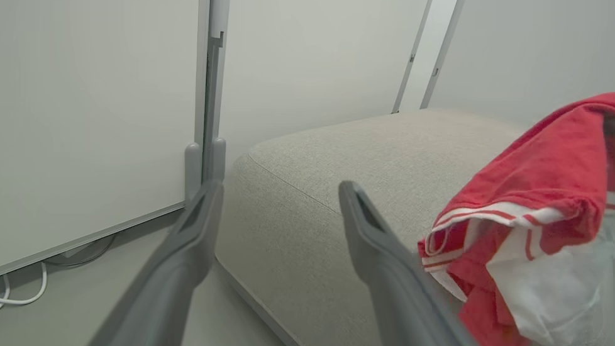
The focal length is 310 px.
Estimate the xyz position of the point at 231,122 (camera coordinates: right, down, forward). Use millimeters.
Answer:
(-203, -135, 804)

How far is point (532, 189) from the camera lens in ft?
0.63

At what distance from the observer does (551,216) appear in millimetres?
169

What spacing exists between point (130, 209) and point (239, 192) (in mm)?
346

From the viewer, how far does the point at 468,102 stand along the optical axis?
130.5 cm

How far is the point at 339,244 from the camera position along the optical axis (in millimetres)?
384

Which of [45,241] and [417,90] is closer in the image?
[45,241]

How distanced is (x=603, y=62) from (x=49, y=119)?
1527 mm

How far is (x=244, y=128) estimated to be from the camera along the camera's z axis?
0.85 m

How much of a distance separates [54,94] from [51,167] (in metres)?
0.13

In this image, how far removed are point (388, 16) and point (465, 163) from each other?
32.09 inches

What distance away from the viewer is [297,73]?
2.982ft

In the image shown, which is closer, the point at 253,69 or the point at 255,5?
the point at 255,5

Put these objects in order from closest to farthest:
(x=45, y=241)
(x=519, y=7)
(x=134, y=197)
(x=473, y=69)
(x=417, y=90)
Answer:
(x=45, y=241), (x=134, y=197), (x=519, y=7), (x=473, y=69), (x=417, y=90)

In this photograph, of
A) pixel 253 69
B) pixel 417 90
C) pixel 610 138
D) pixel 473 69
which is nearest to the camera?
pixel 610 138

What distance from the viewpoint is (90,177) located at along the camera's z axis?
22.73 inches

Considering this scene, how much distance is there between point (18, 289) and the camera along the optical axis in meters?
0.56

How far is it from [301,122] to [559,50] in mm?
930

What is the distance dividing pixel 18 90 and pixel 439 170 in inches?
26.43

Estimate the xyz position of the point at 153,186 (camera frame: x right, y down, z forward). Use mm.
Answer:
(-362, 31, 701)

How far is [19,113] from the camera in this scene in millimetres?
448

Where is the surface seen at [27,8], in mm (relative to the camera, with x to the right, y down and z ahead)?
(-408, -241, 405)
